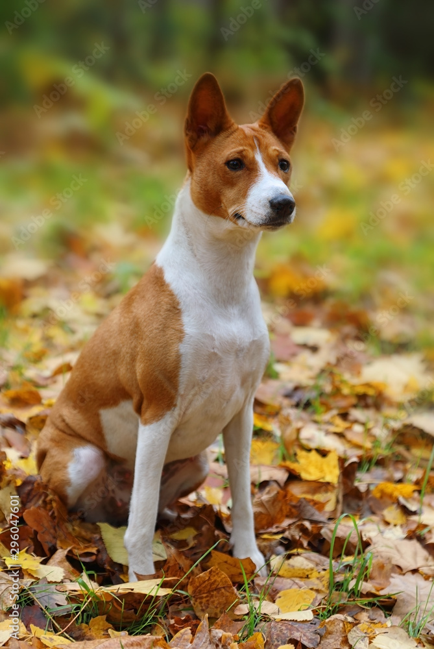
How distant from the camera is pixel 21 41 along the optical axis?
10.0 meters

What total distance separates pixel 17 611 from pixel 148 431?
2.61 ft

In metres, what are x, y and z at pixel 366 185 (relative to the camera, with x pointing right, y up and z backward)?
(2.25, 2.08, -10.38)

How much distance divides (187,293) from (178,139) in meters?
8.28

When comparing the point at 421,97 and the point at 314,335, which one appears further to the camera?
the point at 421,97

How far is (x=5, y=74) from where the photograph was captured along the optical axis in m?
9.85

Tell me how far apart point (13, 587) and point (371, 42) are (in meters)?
12.2

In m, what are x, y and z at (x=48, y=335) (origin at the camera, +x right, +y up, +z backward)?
(-1.24, -0.08, -5.11)

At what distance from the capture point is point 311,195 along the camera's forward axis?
973cm

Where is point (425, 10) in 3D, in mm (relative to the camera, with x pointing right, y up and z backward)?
(3894, 5859, -12906)

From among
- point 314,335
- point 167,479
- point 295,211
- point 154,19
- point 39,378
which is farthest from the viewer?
point 154,19

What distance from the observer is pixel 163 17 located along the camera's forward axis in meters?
11.1

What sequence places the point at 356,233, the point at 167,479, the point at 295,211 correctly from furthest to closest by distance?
1. the point at 356,233
2. the point at 167,479
3. the point at 295,211

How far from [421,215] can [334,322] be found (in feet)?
16.7

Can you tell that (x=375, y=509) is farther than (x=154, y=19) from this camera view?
No

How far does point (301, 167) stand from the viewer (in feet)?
33.3

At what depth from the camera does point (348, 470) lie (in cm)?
359

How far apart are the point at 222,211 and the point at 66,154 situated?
7759 millimetres

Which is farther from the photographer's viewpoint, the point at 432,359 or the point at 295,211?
the point at 432,359

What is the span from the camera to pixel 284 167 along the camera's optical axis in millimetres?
2891

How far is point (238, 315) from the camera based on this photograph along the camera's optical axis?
285cm

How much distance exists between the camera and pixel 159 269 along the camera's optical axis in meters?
2.91

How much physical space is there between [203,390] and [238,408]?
26 centimetres
